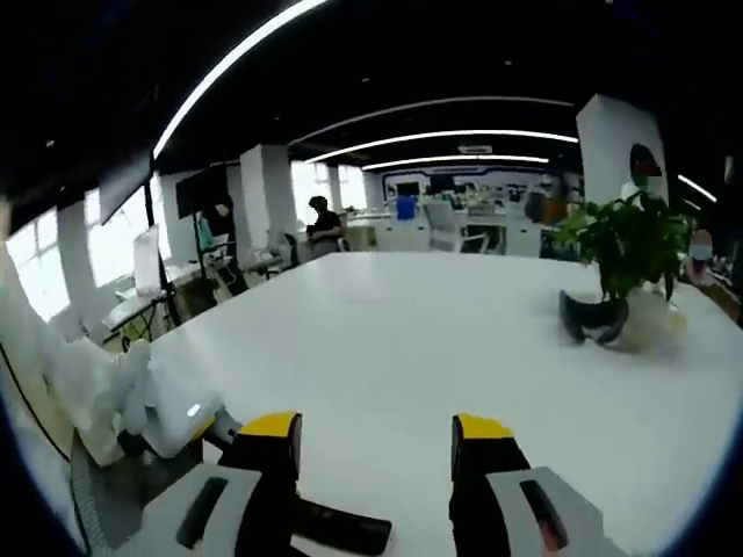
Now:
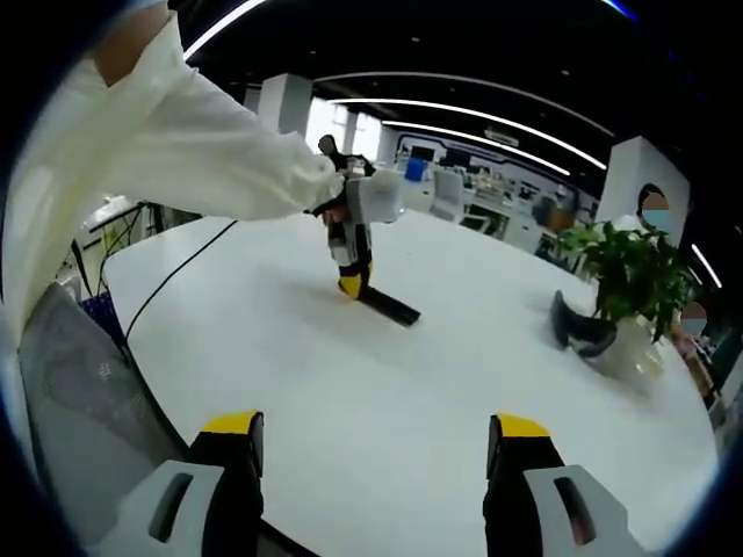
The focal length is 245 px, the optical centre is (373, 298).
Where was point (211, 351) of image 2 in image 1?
hidden
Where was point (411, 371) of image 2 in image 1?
[434, 408]
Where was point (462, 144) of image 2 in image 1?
[442, 167]
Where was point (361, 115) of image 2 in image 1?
[341, 167]
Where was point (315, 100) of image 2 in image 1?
[293, 164]
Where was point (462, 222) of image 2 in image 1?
[463, 247]
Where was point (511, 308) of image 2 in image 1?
[521, 320]
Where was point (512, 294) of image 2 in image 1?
[520, 305]
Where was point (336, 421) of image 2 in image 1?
[373, 465]
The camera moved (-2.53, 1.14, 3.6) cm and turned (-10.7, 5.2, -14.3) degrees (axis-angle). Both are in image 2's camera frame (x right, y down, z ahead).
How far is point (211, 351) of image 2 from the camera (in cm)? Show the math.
Match in image 1: hidden, so can't triangulate
Depth by eye ≈ 25.5 cm
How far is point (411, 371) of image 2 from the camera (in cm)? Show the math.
Match in image 1: (434, 408)
Lens distortion: too large to triangulate
Depth by eye ≈ 29.0 cm
